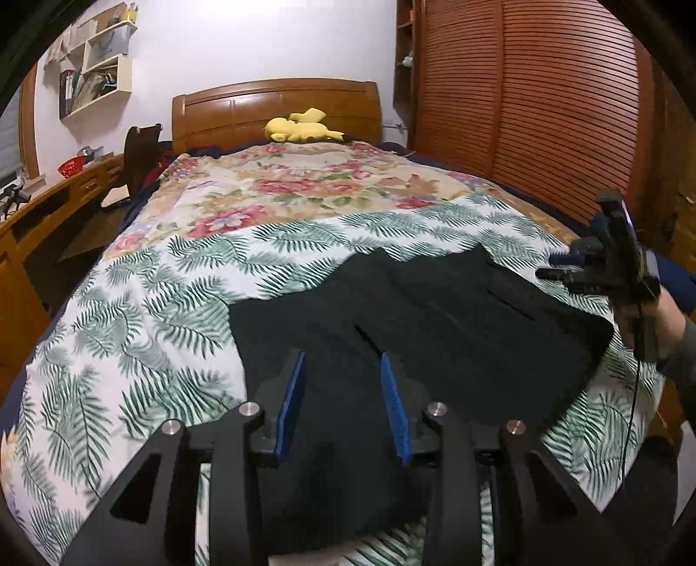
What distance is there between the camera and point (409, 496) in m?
0.155

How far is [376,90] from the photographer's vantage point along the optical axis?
1614 millimetres

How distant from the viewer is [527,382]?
0.242m

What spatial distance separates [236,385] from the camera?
253 mm

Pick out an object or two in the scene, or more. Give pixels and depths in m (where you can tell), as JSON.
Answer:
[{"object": "wooden desk", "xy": [39, 209]}, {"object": "large black garment", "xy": [435, 322], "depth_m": 0.338}, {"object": "bed", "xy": [174, 279], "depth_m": 0.407}, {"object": "slatted wooden wardrobe", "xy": [544, 96]}, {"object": "yellow plush toy", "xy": [300, 129], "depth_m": 1.410}, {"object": "dark chair", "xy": [139, 153], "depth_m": 0.823}]

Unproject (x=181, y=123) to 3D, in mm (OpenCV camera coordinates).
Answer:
(-1073, -1085, 1256)

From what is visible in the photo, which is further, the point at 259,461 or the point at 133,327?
the point at 133,327

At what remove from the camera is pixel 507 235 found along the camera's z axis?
22.48 inches

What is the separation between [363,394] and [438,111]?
1.624 metres

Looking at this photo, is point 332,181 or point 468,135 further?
point 468,135

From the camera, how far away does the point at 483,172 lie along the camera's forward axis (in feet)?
3.545

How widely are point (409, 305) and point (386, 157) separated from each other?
1204 millimetres

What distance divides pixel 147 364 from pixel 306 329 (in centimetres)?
21.2

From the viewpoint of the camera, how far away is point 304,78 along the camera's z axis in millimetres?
1411

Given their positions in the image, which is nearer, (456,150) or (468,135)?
(468,135)

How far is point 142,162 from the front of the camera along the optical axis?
87.6 cm

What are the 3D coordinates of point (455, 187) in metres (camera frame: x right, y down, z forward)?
(0.371, -0.342, 0.798)

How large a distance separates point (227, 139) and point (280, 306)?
5.273 feet
